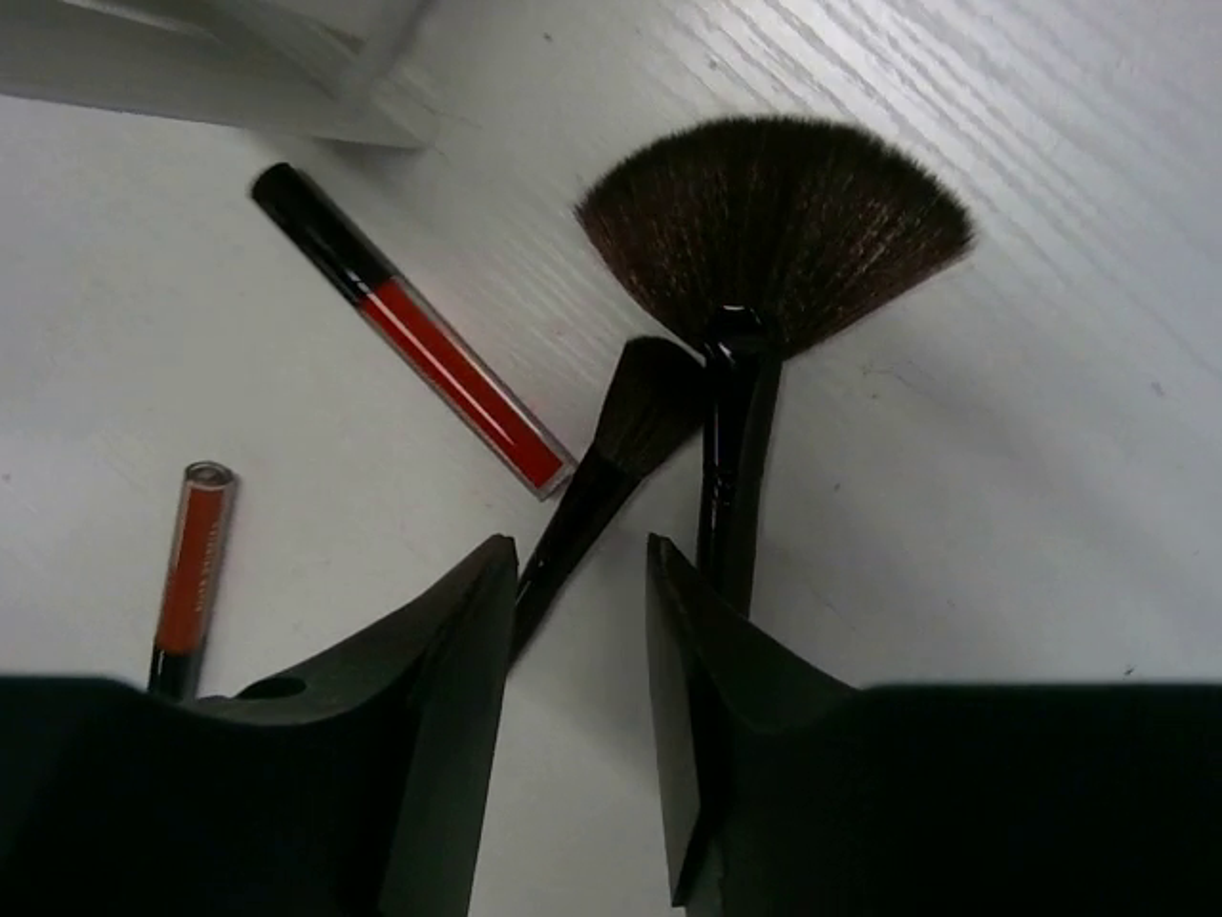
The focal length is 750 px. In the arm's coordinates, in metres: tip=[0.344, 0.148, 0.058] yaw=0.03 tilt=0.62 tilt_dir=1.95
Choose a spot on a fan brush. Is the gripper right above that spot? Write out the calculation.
Fan brush: pixel (757, 234)
Spot straight below the gripper: (626, 488)
Offset right in the image ≈ 0.028 m
Offset up in the image ≈ 0.060 m
Image right, in the arm's axes = (cos(yaw), sin(yaw)) = (cos(0.03), sin(0.03)) = (1.000, 0.030)
Image up, in the arm's axes = (-sin(yaw), cos(yaw)) = (-0.030, 1.000)
Move = offset right × image right + offset up × image up = 0.028 × (1.000, 0.030) + 0.060 × (-0.030, 1.000) = (0.026, 0.061) m
New position = tip + move = (0.344, 0.148) + (0.026, 0.061) = (0.370, 0.209) m
Length of the move = √(0.026² + 0.061²) = 0.066 m
Lined up (within 0.02 m)? 0.066 ≥ 0.02, so no
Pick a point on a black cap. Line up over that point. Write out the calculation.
Black cap: pixel (287, 195)
Spot straight below the gripper: (626, 488)
Offset right in the image ≈ -0.085 m
Offset up in the image ≈ 0.069 m
Image right, in the arm's axes = (cos(yaw), sin(yaw)) = (cos(0.03), sin(0.03)) = (1.000, 0.030)
Image up, in the arm's axes = (-sin(yaw), cos(yaw)) = (-0.030, 1.000)
Move = offset right × image right + offset up × image up = -0.085 × (1.000, 0.030) + 0.069 × (-0.030, 1.000) = (-0.087, 0.066) m
New position = tip + move = (0.344, 0.148) + (-0.087, 0.066) = (0.257, 0.214) m
Length of the move = √((-0.087)² + 0.066²) = 0.109 m
Lined up before moving (within 0.02 m)? 0.109 ≥ 0.02, so no
